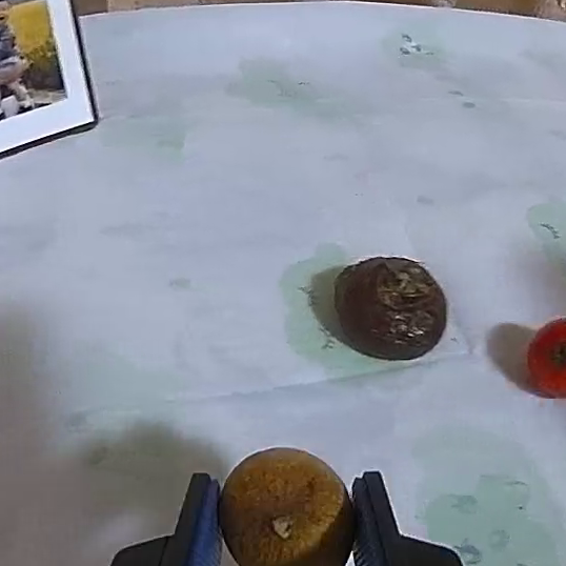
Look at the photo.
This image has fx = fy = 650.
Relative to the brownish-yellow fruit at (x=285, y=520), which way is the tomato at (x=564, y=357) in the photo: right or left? right
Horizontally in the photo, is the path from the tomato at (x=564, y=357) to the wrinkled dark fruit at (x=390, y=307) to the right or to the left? left
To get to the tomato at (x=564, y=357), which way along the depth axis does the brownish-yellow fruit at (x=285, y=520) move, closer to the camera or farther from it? farther
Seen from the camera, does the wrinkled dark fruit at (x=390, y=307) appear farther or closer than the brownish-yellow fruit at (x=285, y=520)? farther
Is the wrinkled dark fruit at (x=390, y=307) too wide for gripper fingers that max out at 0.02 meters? yes
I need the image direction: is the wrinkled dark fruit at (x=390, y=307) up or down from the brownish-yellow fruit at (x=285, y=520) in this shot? up
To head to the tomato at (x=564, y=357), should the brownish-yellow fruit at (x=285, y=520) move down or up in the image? up
